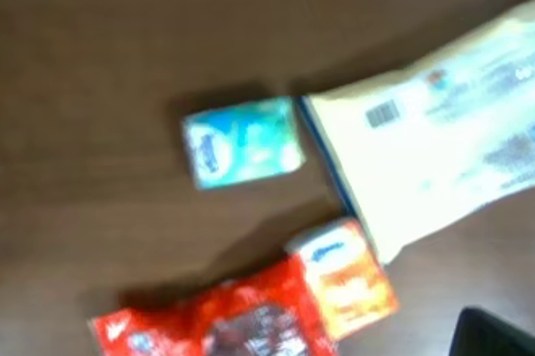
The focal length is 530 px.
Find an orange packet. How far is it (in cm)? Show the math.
Location: (346, 277)
Edge pixels: (320, 228), (367, 324)
Apparent span = √((367 − 320)² + (324 − 228)²) = 107 px
Physical span ≈ 7.8 cm
Distance = focal length × physical span / apparent span = 530 × 7.8 / 107 = 38.6 cm
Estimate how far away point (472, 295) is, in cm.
40.5
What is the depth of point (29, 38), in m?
0.391
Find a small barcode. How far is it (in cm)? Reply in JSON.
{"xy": [381, 114], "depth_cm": 36.8}
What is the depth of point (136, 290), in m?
0.403
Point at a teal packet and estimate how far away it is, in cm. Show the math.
Location: (240, 136)
Edge pixels: (188, 153), (296, 132)
Apparent span = √((296 − 188)² + (153 − 132)²) = 110 px
Physical span ≈ 7.6 cm
Distance = focal length × physical span / apparent span = 530 × 7.6 / 110 = 36.6 cm
